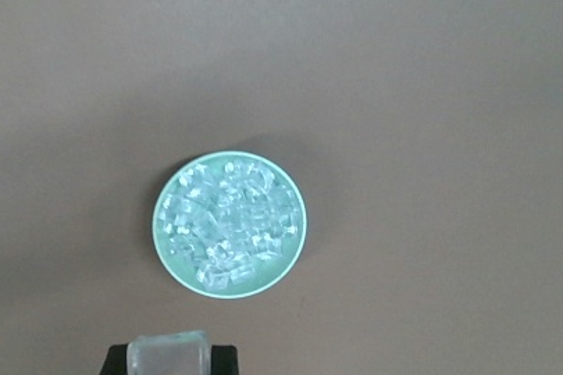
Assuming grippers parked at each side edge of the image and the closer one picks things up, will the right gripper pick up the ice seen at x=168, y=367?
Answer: no
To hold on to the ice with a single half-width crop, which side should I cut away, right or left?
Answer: right
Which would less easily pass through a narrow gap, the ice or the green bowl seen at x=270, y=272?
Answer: the green bowl
